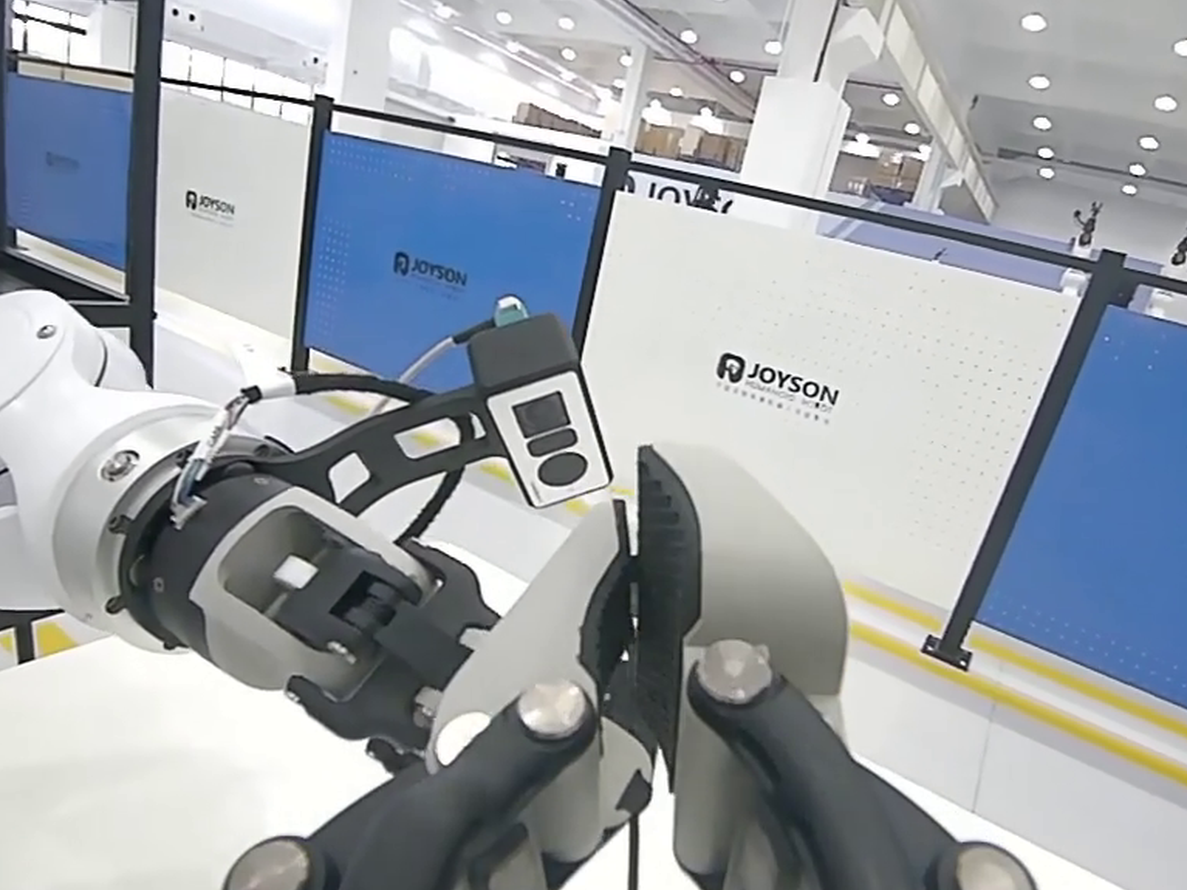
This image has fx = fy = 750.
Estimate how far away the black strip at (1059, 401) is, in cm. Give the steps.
Actual size ≈ 107.5 cm
Edges: (943, 661), (1124, 259)
Size in the image = sqrt((1124 - 943)^2 + (661 - 259)^2) = 441 px
Depth = focal length * actual size / size in the image = 750 * 107.5 / 441 = 182.8 cm
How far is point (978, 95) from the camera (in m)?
6.363
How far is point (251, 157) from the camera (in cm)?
253.6
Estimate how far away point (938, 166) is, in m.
6.320
